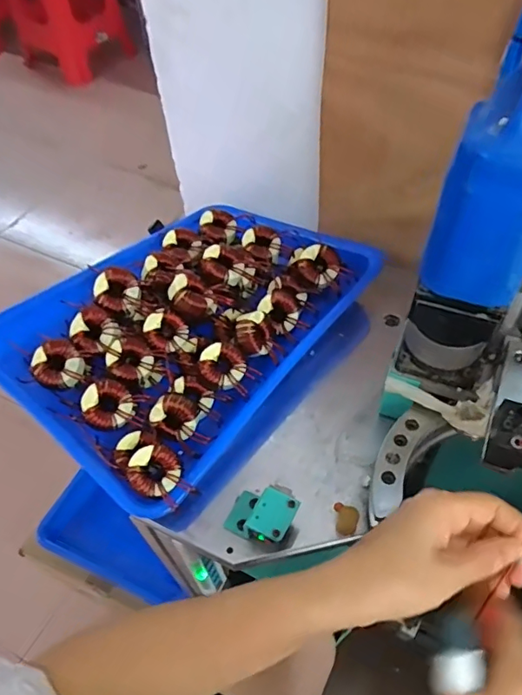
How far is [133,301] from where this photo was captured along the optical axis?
19.47 inches

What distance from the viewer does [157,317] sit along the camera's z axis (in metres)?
0.480

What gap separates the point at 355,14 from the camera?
1.412ft

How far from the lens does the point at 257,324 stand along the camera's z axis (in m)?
0.476

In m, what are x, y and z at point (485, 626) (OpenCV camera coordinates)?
(0.145, 0.181, 0.309)

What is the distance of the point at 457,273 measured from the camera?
0.320 m

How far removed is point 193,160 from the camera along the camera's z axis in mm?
665

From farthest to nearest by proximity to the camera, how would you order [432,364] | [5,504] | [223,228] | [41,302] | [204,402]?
[5,504] > [223,228] > [41,302] > [204,402] > [432,364]

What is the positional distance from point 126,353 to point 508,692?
378mm

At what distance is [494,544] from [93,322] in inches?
14.27

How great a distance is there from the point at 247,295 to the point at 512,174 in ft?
1.011

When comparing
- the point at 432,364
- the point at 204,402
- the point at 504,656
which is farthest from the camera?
the point at 204,402

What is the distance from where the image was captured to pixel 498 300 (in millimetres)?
327

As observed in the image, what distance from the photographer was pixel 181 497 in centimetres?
39.1

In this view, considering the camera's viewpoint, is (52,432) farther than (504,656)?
Yes

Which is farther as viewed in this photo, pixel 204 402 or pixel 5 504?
pixel 5 504

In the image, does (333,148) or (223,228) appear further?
(223,228)

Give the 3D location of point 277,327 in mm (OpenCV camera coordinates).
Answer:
(16, -15, 496)

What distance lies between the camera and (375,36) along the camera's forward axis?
43.7 cm

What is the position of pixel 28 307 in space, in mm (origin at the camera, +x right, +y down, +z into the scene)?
(-217, -32, 516)

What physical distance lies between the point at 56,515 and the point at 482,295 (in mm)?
685

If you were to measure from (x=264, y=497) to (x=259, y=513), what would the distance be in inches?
0.52

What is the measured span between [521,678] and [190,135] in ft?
2.000
